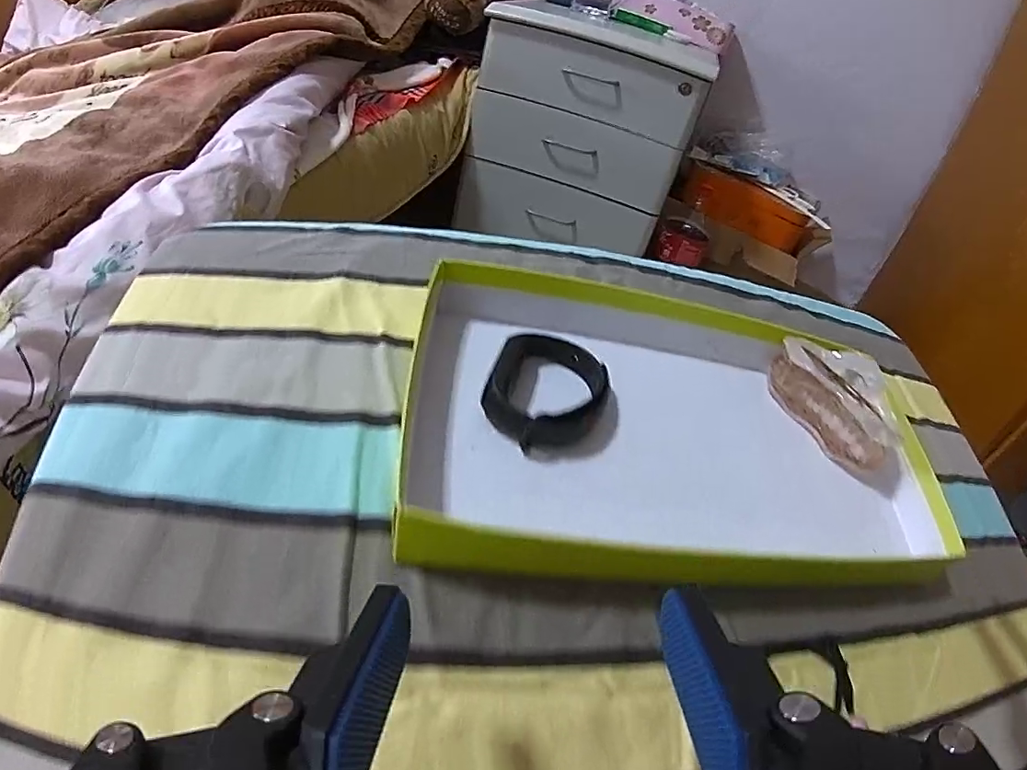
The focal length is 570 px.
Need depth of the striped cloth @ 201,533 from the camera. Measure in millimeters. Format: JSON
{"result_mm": 185}
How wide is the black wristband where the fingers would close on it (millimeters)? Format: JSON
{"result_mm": 51}
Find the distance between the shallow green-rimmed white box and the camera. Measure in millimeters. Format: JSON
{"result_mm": 255}
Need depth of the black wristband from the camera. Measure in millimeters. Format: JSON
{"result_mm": 236}
